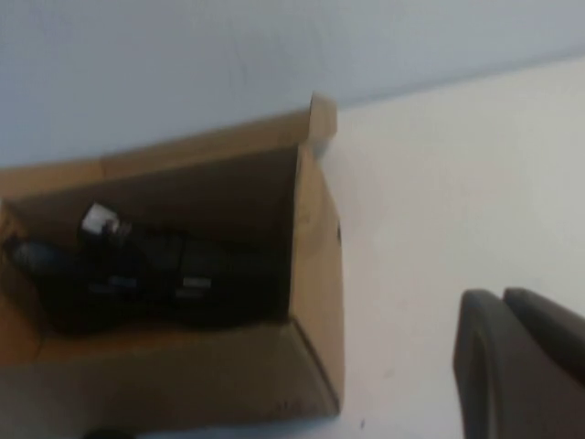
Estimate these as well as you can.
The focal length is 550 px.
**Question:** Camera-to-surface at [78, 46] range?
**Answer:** 0.70 meters

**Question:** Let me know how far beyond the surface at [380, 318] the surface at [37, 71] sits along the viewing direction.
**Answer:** 0.27 meters

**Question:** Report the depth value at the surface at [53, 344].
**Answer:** 0.56 meters

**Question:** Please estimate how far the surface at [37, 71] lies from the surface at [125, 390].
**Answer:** 0.52 meters

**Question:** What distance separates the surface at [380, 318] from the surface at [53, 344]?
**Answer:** 0.33 meters

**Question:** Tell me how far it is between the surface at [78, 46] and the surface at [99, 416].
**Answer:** 0.48 meters

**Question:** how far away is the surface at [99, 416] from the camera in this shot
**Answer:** 0.43 meters

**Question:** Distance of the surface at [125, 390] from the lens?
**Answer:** 0.39 meters

